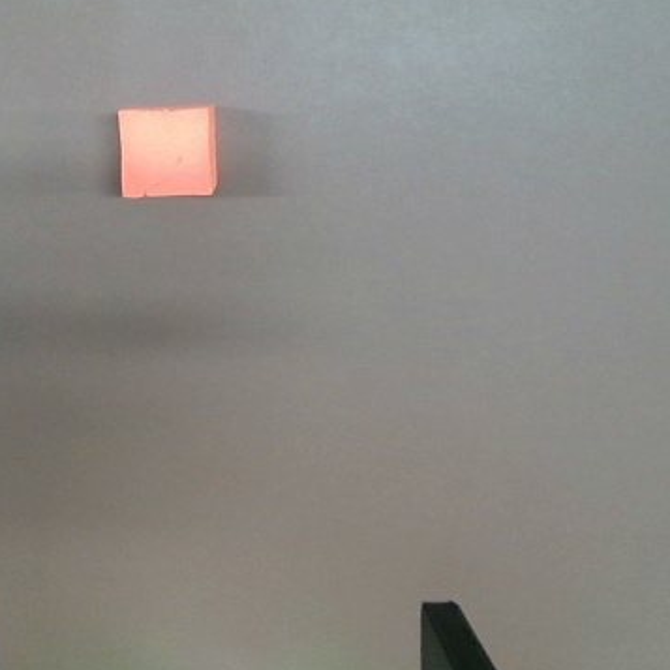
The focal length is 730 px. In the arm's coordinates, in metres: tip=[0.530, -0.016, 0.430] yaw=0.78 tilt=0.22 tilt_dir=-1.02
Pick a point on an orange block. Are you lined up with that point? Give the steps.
Orange block: pixel (169, 141)
Going straight down, the gripper lands at: (263, 247)
Gap right in the image ~ -0.063 m
Gap up in the image ~ 0.085 m
Image right, in the arm's axes = (cos(yaw), sin(yaw)) = (cos(0.78), sin(0.78)) = (0.711, 0.703)
Image up, in the arm's axes = (-sin(yaw), cos(yaw)) = (-0.703, 0.711)
Move = gap right * image right + gap up * image up = -0.063 * (0.711, 0.703) + 0.085 * (-0.703, 0.711) = (-0.105, 0.016) m
Goal = tip + move = (0.530, -0.016) + (-0.105, 0.016) = (0.425, 0.000) m
Distance to move = sqrt((-0.105)**2 + 0.016**2) = 0.106 m
Lined up (within 0.02 m)? 0.106 >= 0.02, so no
